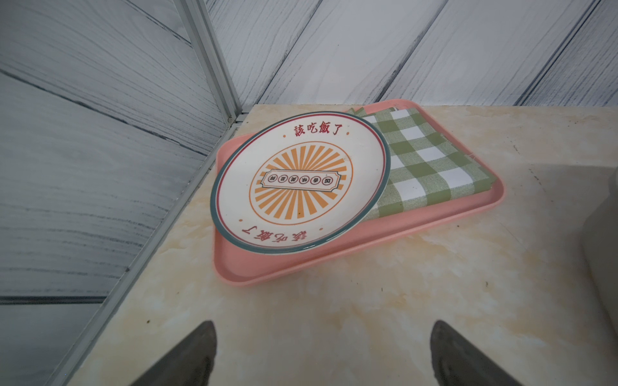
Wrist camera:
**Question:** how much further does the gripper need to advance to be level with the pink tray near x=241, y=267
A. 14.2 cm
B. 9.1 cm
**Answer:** B

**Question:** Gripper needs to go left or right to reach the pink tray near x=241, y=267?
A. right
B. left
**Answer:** B

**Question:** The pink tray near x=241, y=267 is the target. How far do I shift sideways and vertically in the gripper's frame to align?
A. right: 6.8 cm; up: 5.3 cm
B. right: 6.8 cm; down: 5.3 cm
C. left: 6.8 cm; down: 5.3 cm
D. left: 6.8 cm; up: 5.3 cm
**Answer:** C

